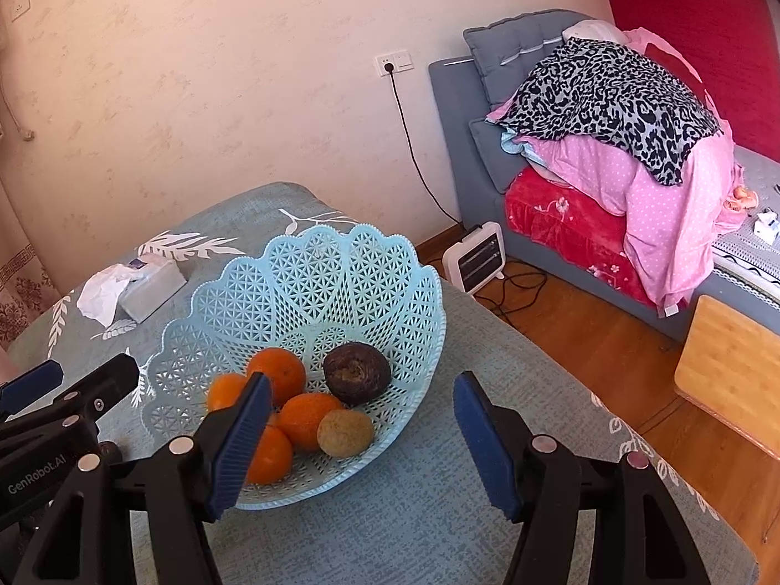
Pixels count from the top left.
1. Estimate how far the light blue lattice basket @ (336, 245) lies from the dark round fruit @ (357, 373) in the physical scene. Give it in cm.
Approx. 11.3 centimetres.
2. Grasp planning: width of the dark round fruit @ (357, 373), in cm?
Approx. 3.9 centimetres.
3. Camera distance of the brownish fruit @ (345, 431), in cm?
Approx. 15.2 centimetres.
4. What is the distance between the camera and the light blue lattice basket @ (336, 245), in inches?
Approx. 10.6 inches.
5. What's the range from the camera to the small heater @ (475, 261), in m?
Approx. 1.280 metres.
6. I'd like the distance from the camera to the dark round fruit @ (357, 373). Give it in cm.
Approx. 19.9 centimetres.
